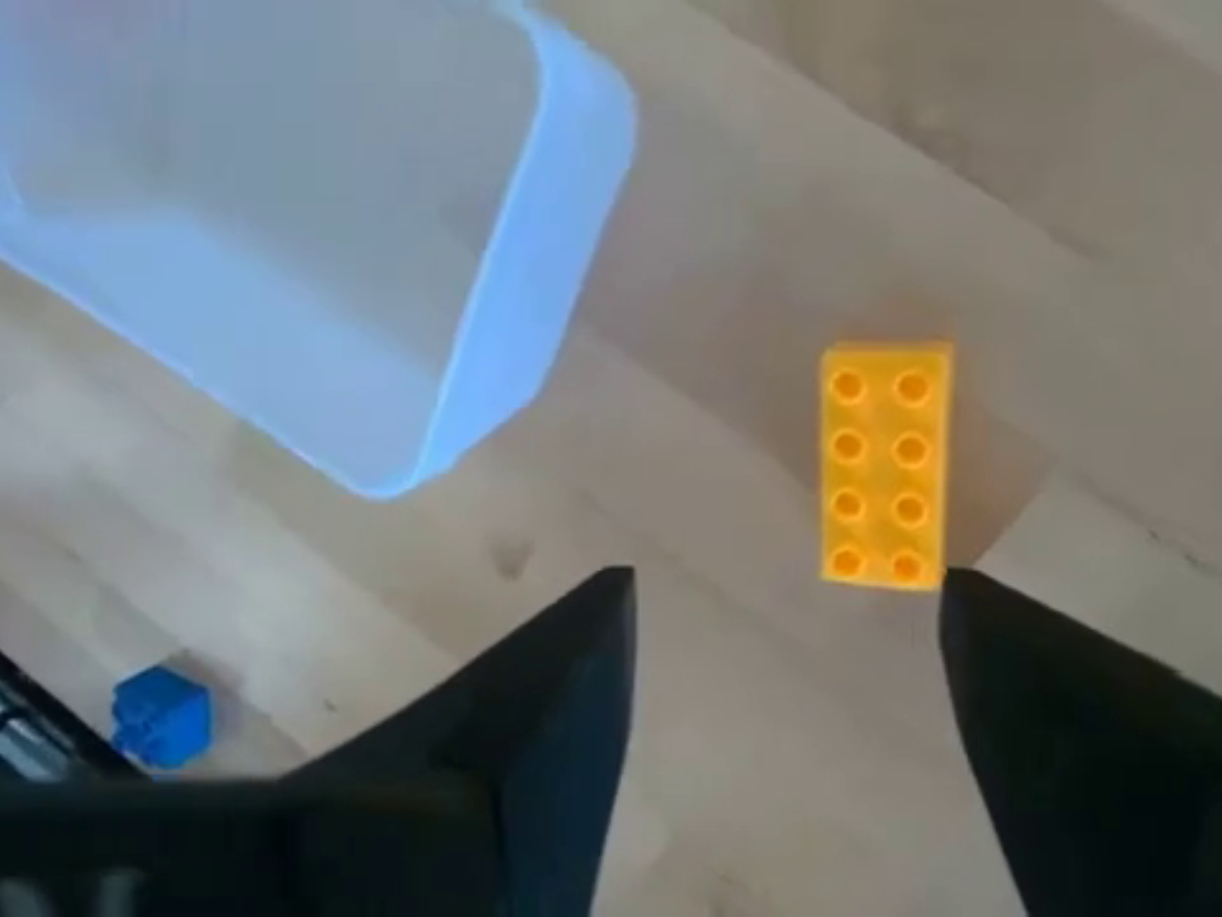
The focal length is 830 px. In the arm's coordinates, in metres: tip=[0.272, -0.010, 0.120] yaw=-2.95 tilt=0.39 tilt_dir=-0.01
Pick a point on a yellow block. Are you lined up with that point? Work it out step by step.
Yellow block: at (884, 380)
Where the gripper would land: (935, 412)
Error right in the picture ≈ -0.014 m
Error up in the picture ≈ 0.008 m
Picture right, in the arm's axes = (cos(yaw), sin(yaw)) = (cos(-2.95), sin(-2.95)) = (-0.982, -0.190)
Picture up, in the arm's axes = (-sin(yaw), cos(yaw)) = (0.190, -0.982)
Move = error right × picture right + error up × picture up = -0.014 × (-0.982, -0.190) + 0.008 × (0.190, -0.982) = (0.015, -0.005) m
Goal = tip + move = (0.272, -0.010) + (0.015, -0.005) = (0.287, -0.015) m
Length of the move = √(0.015² + (-0.005)²) = 0.016 m
Lined up (within 0.02 m)? 0.016 < 0.02, so yes
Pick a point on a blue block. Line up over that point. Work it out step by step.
Blue block: at (159, 701)
Where the gripper would land: (935, 412)
Error right in the picture ≈ -0.318 m
Error up in the picture ≈ -0.154 m
Picture right, in the arm's axes = (cos(yaw), sin(yaw)) = (cos(-2.95), sin(-2.95)) = (-0.982, -0.190)
Picture up, in the arm's axes = (-sin(yaw), cos(yaw)) = (0.190, -0.982)
Move = error right × picture right + error up × picture up = -0.318 × (-0.982, -0.190) + (-0.154) × (0.190, -0.982) = (0.283, 0.212) m
Goal = tip + move = (0.272, -0.010) + (0.283, 0.212) = (0.555, 0.202) m
Length of the move = √(0.283² + 0.212²) = 0.354 m
Already lined up (within 0.02 m)? 0.354 ≥ 0.02, so no
